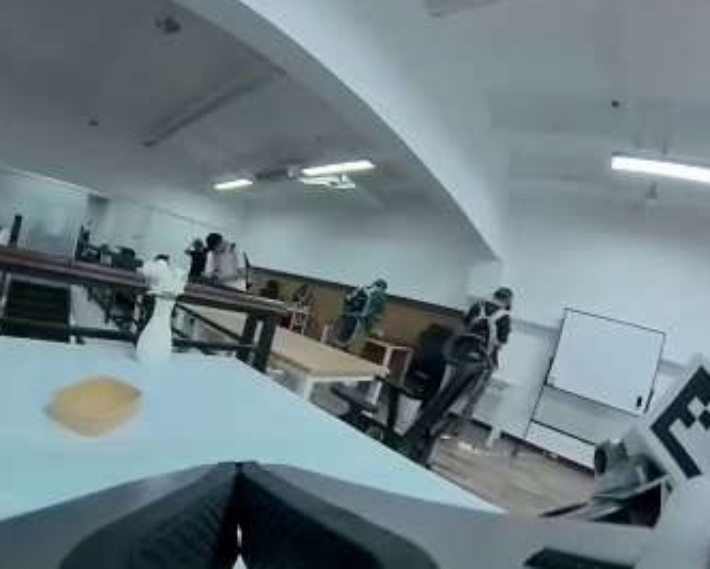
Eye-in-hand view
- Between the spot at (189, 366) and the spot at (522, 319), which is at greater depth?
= spot at (522, 319)
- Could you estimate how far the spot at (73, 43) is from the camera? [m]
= 2.44
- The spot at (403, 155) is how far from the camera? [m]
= 2.21
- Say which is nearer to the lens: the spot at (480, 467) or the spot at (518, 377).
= spot at (480, 467)
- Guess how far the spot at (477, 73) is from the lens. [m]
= 2.98
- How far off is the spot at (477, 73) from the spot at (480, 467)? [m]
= 3.72
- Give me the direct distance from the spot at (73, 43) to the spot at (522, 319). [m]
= 6.54
